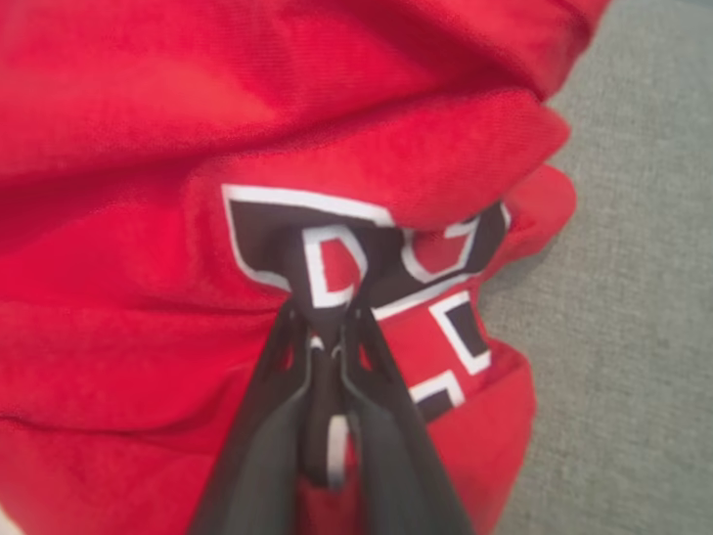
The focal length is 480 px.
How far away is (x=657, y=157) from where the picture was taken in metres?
0.178

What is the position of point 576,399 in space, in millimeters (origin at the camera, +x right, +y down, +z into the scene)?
(62, 37, 136)

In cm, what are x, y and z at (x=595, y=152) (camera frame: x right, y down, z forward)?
(8.8, -4.3, 17.9)

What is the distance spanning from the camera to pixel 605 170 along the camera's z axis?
17.5 cm

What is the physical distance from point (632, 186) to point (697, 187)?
0.023 meters

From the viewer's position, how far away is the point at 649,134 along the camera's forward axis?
0.605 ft

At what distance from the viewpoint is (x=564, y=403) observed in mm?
135

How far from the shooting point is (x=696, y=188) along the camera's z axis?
171mm

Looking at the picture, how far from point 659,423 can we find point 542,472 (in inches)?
1.43

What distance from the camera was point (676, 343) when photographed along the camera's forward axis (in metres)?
0.143

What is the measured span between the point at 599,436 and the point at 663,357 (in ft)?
0.106

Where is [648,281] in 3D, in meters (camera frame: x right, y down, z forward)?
(0.092, 0.004, 0.153)

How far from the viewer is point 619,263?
156mm

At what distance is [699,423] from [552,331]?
0.045 metres

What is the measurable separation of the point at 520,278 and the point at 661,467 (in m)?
0.063

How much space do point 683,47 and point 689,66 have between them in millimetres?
14

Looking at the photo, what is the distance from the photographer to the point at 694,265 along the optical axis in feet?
0.510

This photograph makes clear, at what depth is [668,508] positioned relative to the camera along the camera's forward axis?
12.3cm
